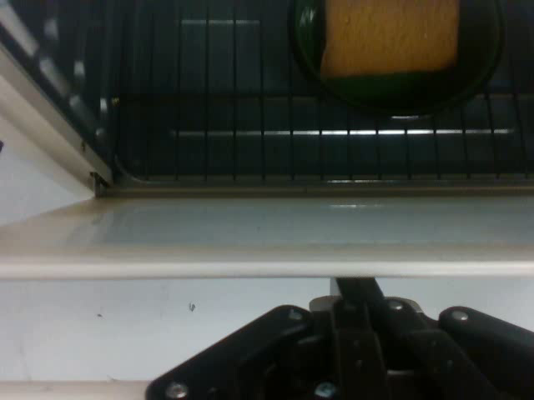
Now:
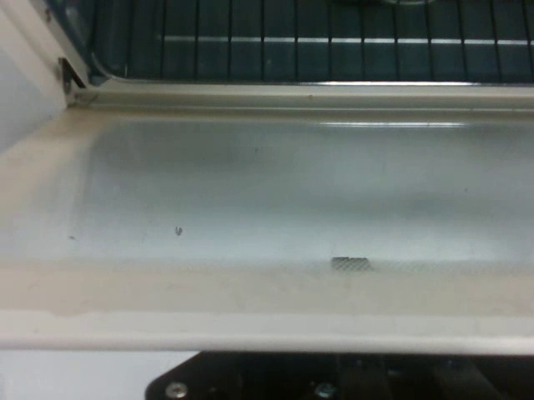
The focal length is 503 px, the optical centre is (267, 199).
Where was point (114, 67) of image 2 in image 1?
[135, 165]
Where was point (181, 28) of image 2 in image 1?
[192, 126]
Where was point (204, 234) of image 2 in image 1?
[214, 311]
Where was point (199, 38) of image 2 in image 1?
[208, 135]
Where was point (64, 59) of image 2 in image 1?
[95, 173]
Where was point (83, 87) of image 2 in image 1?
[109, 187]
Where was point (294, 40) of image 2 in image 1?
[291, 135]
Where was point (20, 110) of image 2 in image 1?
[50, 199]
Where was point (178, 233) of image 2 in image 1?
[191, 310]
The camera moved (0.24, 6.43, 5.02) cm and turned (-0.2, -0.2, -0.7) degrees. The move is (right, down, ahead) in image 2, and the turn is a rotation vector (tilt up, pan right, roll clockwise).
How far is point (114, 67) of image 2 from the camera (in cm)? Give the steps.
In image 1: (135, 165)
Lens distortion: small
Corrected for the turn = (135, 165) rotated by (0.2, 0.2, 0.7) degrees = (137, 162)
Parallax in y = 162 − 67 = 95 px
Pixels from centre = 162 − 199 = -37 px
Depth = (focal length × move down − pixels from centre × move ahead) ÷ parallax = (503 × 6.43 − (-37) × 5.02) ÷ 95 = (3234.29 − (-185.74)) ÷ 95 = 3420.03 ÷ 95 = 36.0 cm
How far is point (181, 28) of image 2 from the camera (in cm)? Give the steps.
In image 1: (192, 126)
Lens distortion: small
Corrected for the turn = (192, 126) rotated by (0.2, 0.2, 0.7) degrees = (195, 123)
Parallax in y = 123 − 28 = 95 px
Pixels from centre = 123 − 199 = -76 px
Depth = (focal length × move down − pixels from centre × move ahead) ÷ parallax = (503 × 6.43 − (-76) × 5.02) ÷ 95 = (3234.29 − (-381.52)) ÷ 95 = 3615.81 ÷ 95 = 38.1 cm
